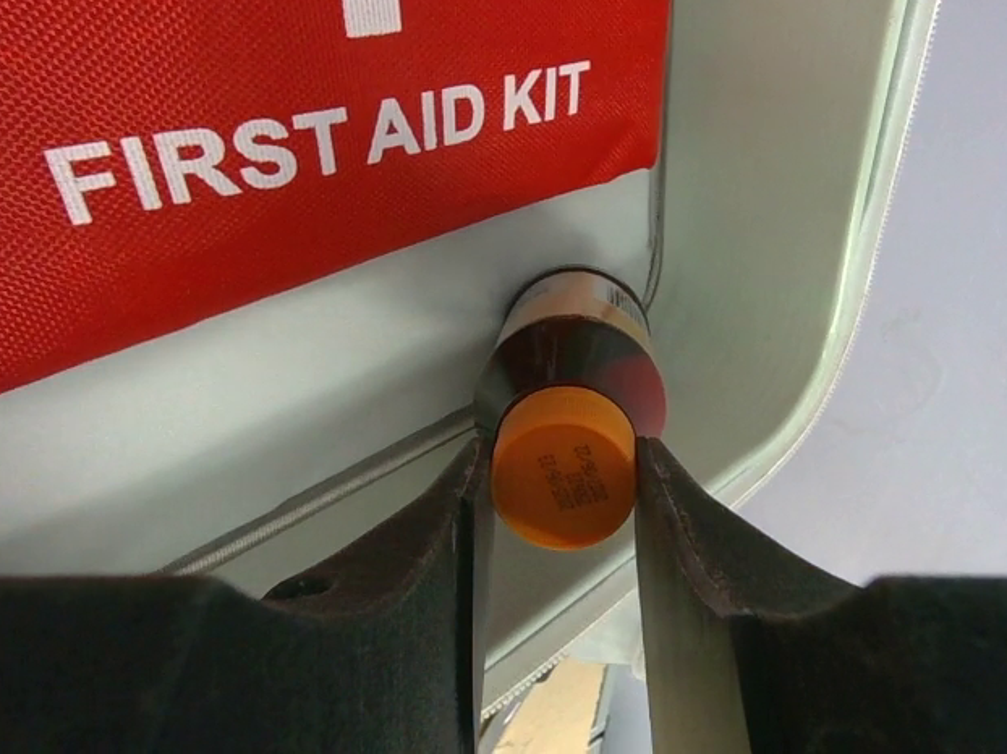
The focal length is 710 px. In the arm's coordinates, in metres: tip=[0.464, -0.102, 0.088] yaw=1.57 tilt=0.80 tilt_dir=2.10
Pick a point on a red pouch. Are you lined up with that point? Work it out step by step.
Red pouch: pixel (165, 143)
Where the gripper would land if it went straight down: (399, 338)
Offset right in the image ≈ -0.050 m
Offset up in the image ≈ 0.063 m
Image right, in the arm's axes = (cos(yaw), sin(yaw)) = (cos(1.57), sin(1.57)) = (0.001, 1.000)
Image up, in the arm's axes = (-sin(yaw), cos(yaw)) = (-1.000, 0.001)
Move = offset right × image right + offset up × image up = -0.050 × (0.001, 1.000) + 0.063 × (-1.000, 0.001) = (-0.063, -0.050) m
New position = tip + move = (0.464, -0.102) + (-0.063, -0.050) = (0.401, -0.152) m
Length of the move = √((-0.063)² + (-0.050)²) = 0.080 m
Lined up (within 0.02 m)? 0.080 ≥ 0.02, so no
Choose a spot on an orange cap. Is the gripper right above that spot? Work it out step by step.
Orange cap: pixel (565, 434)
Where the gripper would land if it went straight down: (399, 338)
Offset right in the image ≈ -0.014 m (measured parallel to the ground, though from here the point appears right of the landing spot)
Offset up in the image ≈ 0.018 m (measured parallel to the ground, though from here the point appears below the landing spot)
Image right, in the arm's axes = (cos(yaw), sin(yaw)) = (cos(1.57), sin(1.57)) = (0.001, 1.000)
Image up, in the arm's axes = (-sin(yaw), cos(yaw)) = (-1.000, 0.001)
Move = offset right × image right + offset up × image up = -0.014 × (0.001, 1.000) + 0.018 × (-1.000, 0.001) = (-0.018, -0.014) m
New position = tip + move = (0.464, -0.102) + (-0.018, -0.014) = (0.446, -0.116) m
Length of the move = √((-0.018)² + (-0.014)²) = 0.023 m
Lined up (within 0.02 m)? 0.023 ≥ 0.02, so no
